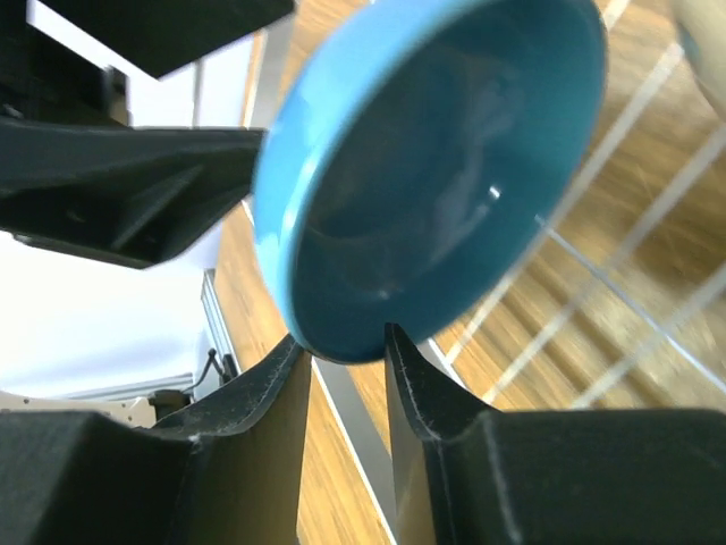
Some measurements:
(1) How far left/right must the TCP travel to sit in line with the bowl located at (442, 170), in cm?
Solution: Taken left-right from the claw, the bowl located at (442, 170) is located 3.5 cm right.
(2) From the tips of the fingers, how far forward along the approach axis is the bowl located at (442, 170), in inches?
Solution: Projected onto the approach axis, the distance from the fingertips to the bowl located at (442, 170) comes to 2.2 in.
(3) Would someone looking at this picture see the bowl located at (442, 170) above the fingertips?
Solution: Yes.
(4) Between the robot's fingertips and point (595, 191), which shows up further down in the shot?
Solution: The robot's fingertips are further down in the shot.
